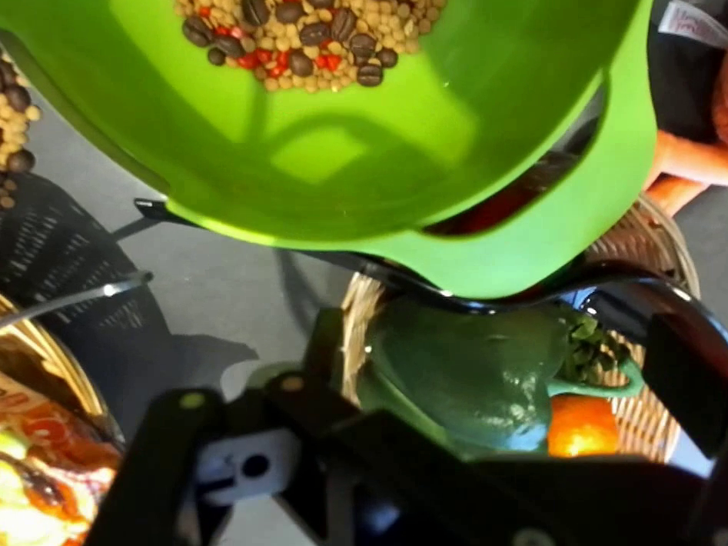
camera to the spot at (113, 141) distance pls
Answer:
171 mm
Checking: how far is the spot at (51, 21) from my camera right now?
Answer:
173 mm
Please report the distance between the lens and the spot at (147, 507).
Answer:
84 mm
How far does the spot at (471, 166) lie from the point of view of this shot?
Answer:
196 mm
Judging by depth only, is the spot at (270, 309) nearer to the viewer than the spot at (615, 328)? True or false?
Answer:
false
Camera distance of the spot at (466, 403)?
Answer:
203 mm
